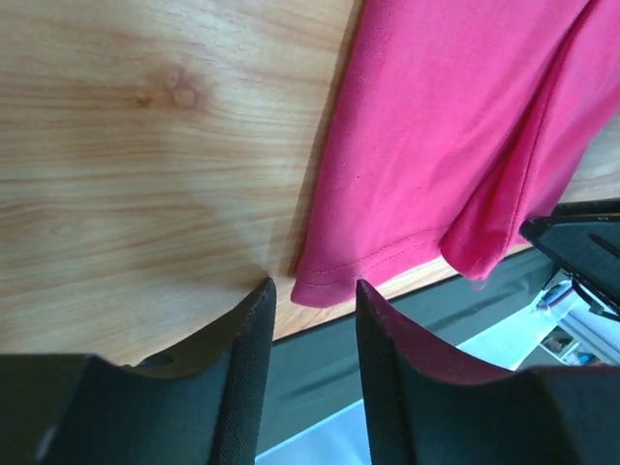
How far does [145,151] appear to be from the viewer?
86 millimetres

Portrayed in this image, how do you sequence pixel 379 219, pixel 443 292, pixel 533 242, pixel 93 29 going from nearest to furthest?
1. pixel 93 29
2. pixel 379 219
3. pixel 533 242
4. pixel 443 292

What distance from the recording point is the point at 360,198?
131 millimetres

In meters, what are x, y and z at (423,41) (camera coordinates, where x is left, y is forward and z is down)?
(-0.031, 0.109, -0.056)

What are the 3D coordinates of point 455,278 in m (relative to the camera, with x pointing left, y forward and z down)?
(-0.097, 0.263, 0.030)

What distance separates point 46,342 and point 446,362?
0.105 metres

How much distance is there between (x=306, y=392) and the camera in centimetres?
23.3

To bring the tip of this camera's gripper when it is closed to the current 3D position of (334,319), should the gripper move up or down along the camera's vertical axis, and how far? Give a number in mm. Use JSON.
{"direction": "down", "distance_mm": 23}

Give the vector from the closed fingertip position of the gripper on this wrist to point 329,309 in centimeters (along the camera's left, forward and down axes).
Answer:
(-0.8, 3.8, 1.6)

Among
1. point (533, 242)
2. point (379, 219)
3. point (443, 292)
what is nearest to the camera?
point (379, 219)

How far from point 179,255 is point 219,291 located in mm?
25

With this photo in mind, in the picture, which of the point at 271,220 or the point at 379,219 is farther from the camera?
the point at 379,219

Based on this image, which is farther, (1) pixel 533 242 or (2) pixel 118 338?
(1) pixel 533 242

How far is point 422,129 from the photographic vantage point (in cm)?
13.4

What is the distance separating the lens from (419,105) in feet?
0.410

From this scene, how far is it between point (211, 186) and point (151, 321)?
0.052 m

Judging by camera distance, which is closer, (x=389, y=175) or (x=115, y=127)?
(x=115, y=127)

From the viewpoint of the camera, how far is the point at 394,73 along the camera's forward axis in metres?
0.109

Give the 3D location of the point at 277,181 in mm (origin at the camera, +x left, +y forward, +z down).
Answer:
(12, 115, -16)

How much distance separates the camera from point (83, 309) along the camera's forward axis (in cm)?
10.4

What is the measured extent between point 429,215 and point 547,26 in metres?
0.083

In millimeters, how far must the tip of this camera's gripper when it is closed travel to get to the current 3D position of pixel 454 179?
79

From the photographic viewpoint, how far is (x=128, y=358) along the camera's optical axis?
0.128 metres

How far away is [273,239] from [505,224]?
0.113 meters

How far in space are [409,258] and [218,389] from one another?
0.132 metres

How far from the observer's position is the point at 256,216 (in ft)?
0.390

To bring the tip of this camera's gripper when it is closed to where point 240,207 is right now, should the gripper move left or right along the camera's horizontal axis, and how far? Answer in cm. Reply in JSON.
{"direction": "left", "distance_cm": 2.2}
